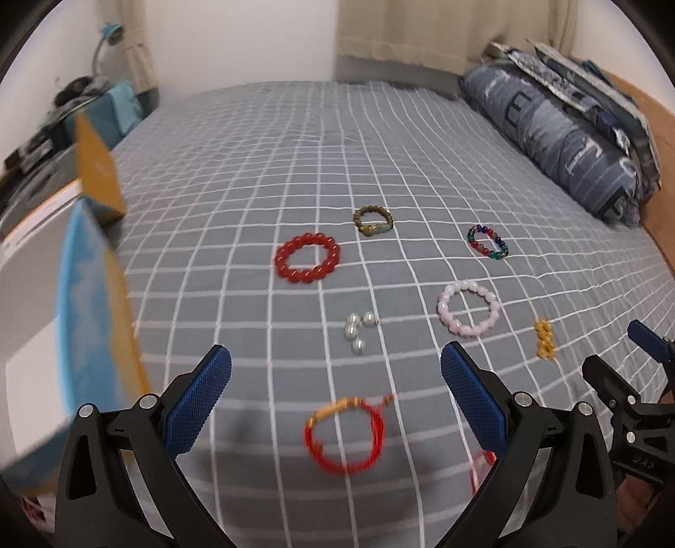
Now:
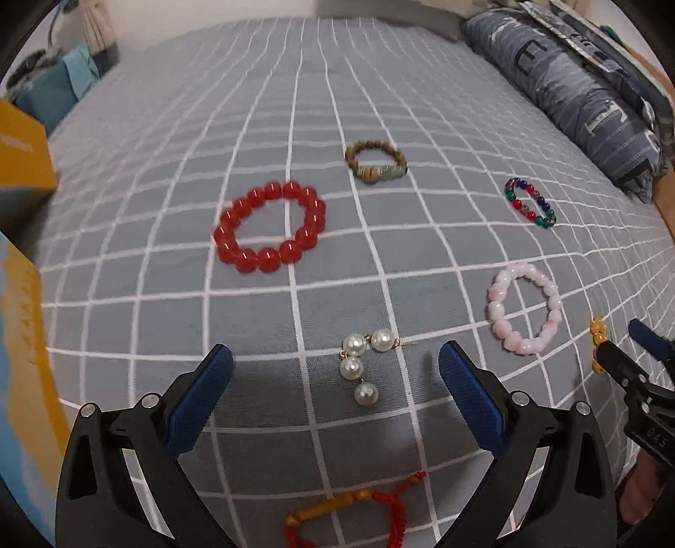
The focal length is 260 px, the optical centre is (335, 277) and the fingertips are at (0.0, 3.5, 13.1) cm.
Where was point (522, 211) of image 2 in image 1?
[477, 249]
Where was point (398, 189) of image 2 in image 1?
[386, 238]
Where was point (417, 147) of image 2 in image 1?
[403, 208]
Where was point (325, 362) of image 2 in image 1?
[336, 328]
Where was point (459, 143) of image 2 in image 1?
[436, 202]
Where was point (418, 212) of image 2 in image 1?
[397, 252]
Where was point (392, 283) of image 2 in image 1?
[377, 291]
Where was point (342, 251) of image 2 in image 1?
[349, 273]
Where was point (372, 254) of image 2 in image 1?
[366, 276]
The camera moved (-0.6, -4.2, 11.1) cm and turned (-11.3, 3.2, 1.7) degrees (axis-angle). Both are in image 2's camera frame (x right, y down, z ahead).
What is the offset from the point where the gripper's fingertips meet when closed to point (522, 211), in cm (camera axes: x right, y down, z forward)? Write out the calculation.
Same point in image 1: (477, 249)
Lens distortion: too large to triangulate
Depth ≈ 19.3 cm
Right of the camera ≈ 17.6 cm
Down from the camera ≈ -6.2 cm
From the fingertips = (right, down, depth) - fingertips = (17.6, -6.2, 19.3) - (0.0, 3.5, 13.1) = (17.6, -9.7, 6.2) cm
Between the fingers? no
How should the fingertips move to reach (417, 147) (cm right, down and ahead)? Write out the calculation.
Same point in image 1: (403, 208)
Lens distortion: too large to triangulate
Depth ≈ 22.6 cm
Right of the camera ≈ 8.1 cm
Down from the camera ≈ -13.0 cm
From the fingertips = (right, down, depth) - fingertips = (8.1, -13.0, 22.6) - (0.0, 3.5, 13.1) = (8.1, -16.5, 9.5) cm
Between the fingers? no
